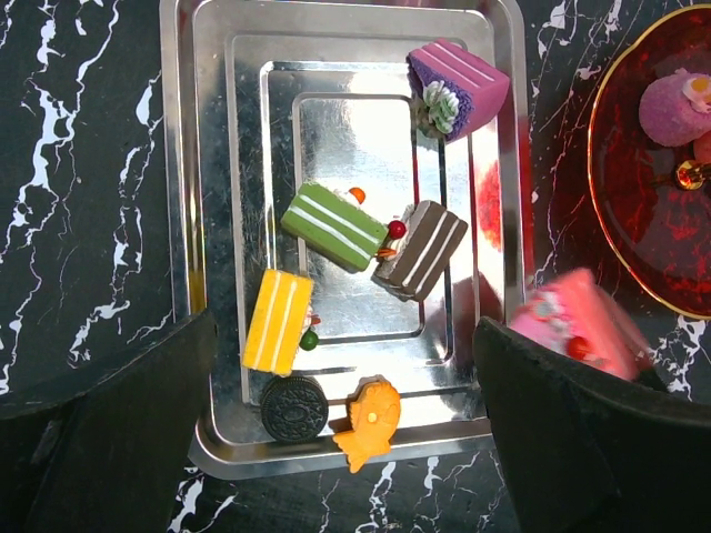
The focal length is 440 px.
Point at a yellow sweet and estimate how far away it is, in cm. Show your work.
Position in the image: (284, 293)
Opposite edges: (265, 371), (290, 274)
Size in the image = √((290 - 265)² + (371 - 274)²) = 100 px
Physical size ≈ 6.3 cm
Distance = focal length · physical size / size in the image = 440 · 6.3 / 100 = 27.7 cm
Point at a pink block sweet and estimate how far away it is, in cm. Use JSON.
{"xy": [468, 89], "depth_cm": 27.0}
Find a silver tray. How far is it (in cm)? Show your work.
Position in the image: (287, 93)
Opposite edges: (171, 240), (526, 226)
Size in the image = √((526 - 171)² + (240 - 226)²) = 355 px
Physical size ≈ 25.2 cm
Distance = focal length · physical size / size in the image = 440 · 25.2 / 355 = 31.2 cm
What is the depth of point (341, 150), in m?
0.310
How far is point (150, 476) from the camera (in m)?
0.102
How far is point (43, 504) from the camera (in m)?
0.068
